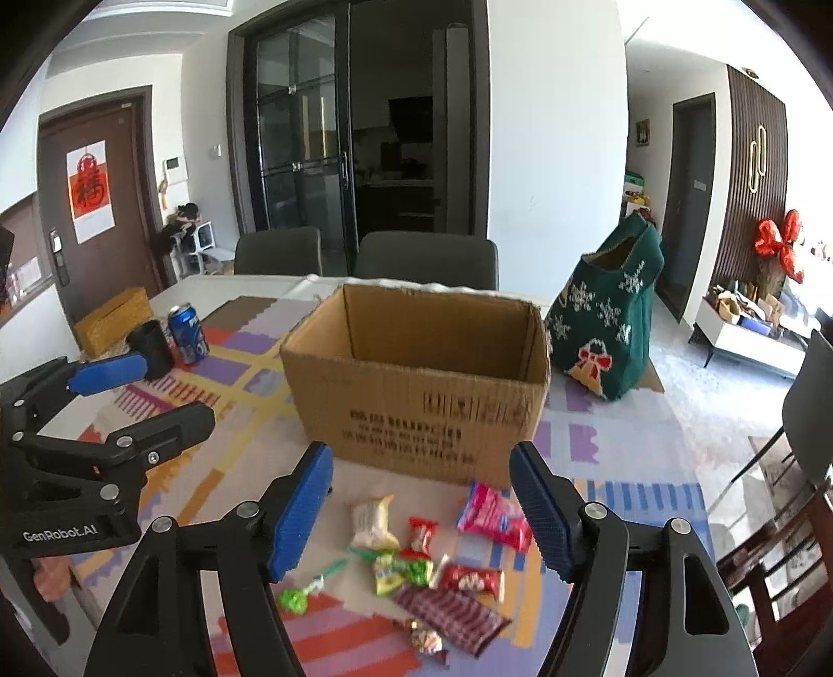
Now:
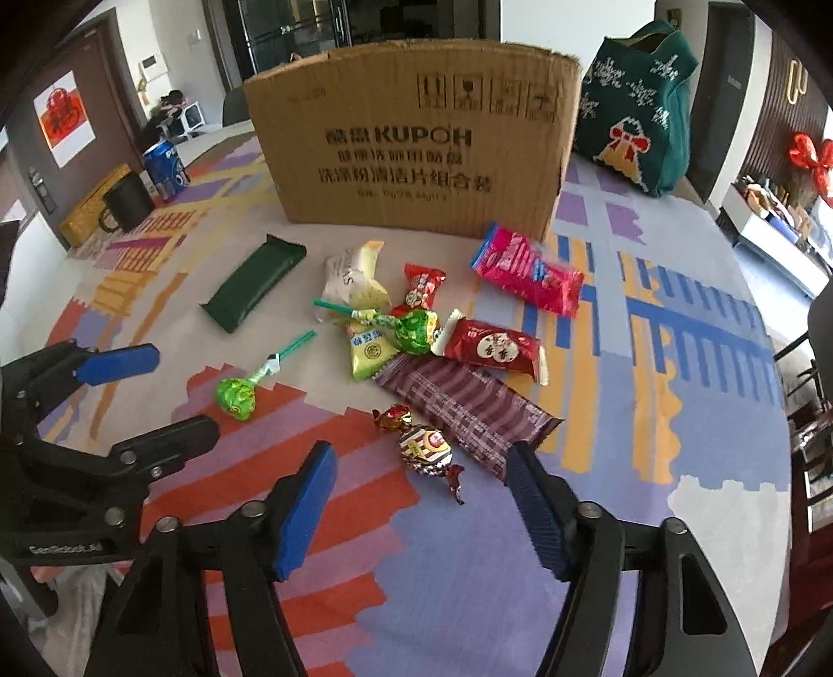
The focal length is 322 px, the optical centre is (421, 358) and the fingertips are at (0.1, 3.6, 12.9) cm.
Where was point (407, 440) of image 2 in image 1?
[414, 637]
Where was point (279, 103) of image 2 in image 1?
[312, 379]
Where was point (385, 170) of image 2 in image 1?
[395, 443]
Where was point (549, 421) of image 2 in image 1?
[503, 622]
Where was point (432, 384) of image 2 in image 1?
[429, 602]
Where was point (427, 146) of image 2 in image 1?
[428, 435]
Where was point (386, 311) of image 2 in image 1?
[398, 555]
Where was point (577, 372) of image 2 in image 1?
[527, 587]
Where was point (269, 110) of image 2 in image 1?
[302, 381]
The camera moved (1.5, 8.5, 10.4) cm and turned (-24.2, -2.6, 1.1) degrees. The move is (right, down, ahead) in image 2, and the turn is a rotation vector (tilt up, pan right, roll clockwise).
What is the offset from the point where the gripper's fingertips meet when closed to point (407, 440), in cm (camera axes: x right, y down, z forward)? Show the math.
Same point in image 1: (414, 637)
Lens distortion: noticeable, but triangulation still works here
Without the rotation = (414, 637) rotated by (24.2, 2.6, -1.1) degrees = (432, 455)
Shift in x = 432 - 407 = 25 px
Pixels from centre = 432 - 421 = 11 px
Depth = (focal length · move right - pixels from centre · move ahead) / shift = (322 · 1.5 - 11 · 10.4) / 25 = (483 - 114.4) / 25 = 368.6 / 25 = 14.7 cm
Right of the camera = (x - centre x) · depth / focal length = (407 - 421) · 14.7 / 322 = -0.6 cm
Down from the camera = (y - centre y) · depth / focal length = (440 - 358) · 14.7 / 322 = 3.7 cm
Offset = (right, down, depth) - fingertips = (-0.6, 3.7, 14.7) - (0.1, 3.6, 12.9) = (-0.7, 0.1, 1.8) cm
Between the fingers? no
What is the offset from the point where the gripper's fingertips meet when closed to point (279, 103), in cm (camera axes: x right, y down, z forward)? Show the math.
Same point in image 1: (312, 379)
Lens distortion: too large to triangulate
Depth by eye ≈ 15.6 cm
Right of the camera ≈ -10.0 cm
Down from the camera ≈ -17.9 cm
Offset = (right, down, depth) - fingertips = (-10.0, -17.9, 15.6) - (0.1, 3.6, 12.9) = (-10.1, -21.5, 2.7) cm
Between the fingers? no
